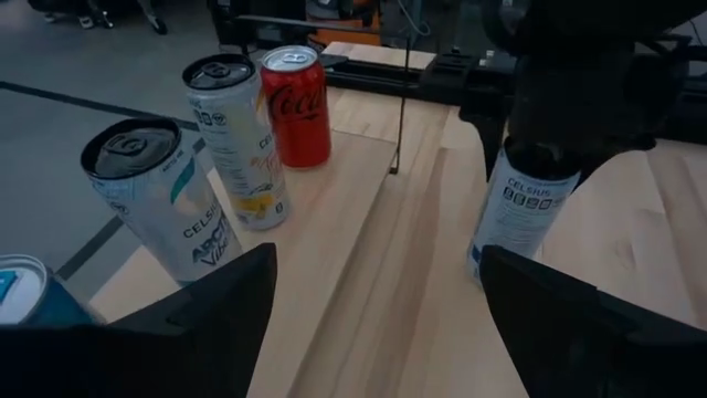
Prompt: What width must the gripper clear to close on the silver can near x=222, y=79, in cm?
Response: 5.0 centimeters.

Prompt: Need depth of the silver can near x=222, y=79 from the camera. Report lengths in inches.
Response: 10.1 inches.

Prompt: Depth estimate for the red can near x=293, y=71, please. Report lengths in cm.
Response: 33.3 centimeters.

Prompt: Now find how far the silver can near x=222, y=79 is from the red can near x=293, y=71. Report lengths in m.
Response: 0.092 meters.

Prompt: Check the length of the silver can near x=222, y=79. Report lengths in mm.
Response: 157 millimeters.

